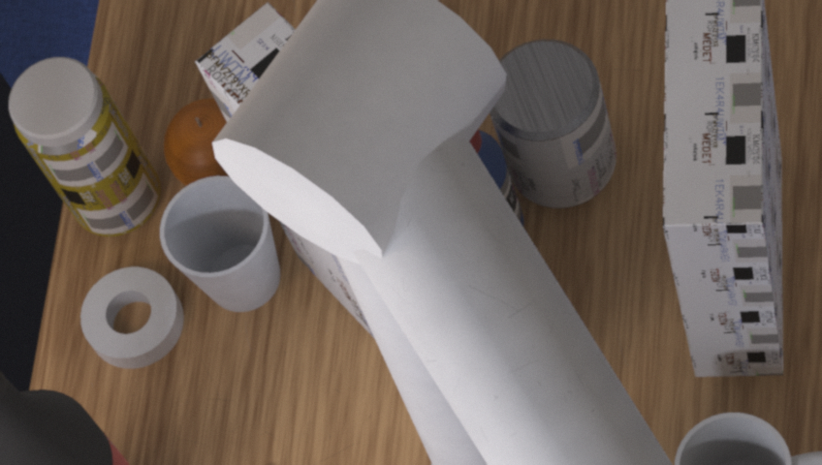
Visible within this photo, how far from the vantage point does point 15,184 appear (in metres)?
2.60

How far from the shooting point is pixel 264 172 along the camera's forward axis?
1.07 meters

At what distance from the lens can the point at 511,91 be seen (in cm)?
167.4

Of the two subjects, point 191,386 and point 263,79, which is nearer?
point 263,79

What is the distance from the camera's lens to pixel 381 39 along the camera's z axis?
1061 mm

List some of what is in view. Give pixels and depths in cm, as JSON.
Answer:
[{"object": "jar", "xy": [84, 146], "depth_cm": 168.7}, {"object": "can", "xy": [553, 124], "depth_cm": 165.8}]

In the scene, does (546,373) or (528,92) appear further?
(528,92)

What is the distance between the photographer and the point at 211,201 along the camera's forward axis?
173.5 cm

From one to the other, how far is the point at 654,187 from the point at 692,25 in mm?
238

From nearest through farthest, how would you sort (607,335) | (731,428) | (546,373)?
1. (546,373)
2. (731,428)
3. (607,335)

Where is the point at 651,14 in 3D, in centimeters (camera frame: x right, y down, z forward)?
(16.7, -15.2, 180.6)

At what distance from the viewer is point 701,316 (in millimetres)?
1595

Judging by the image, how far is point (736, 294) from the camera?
1.56 m

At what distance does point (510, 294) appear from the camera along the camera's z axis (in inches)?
42.24

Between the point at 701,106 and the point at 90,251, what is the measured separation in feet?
1.64

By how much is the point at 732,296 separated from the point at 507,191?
0.19 meters

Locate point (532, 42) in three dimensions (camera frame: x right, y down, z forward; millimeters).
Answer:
(79, -124, 1688)

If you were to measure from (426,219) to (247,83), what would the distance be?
1.508ft
